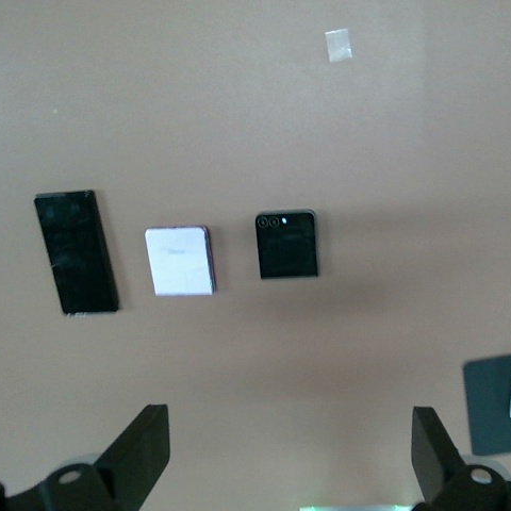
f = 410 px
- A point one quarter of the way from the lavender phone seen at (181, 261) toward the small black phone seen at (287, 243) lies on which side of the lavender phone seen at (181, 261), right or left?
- Right.
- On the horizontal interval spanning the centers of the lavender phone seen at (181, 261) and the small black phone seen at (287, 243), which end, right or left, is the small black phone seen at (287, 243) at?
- Right.
